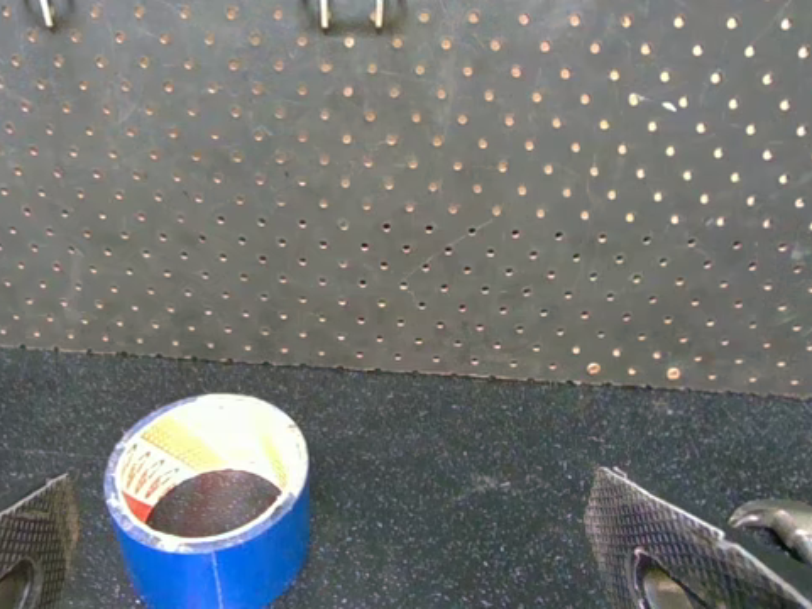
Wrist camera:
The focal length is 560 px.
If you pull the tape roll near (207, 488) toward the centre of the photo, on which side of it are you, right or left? right
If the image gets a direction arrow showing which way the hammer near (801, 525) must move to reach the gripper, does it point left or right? left
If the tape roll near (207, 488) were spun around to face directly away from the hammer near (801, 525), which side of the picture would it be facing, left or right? left
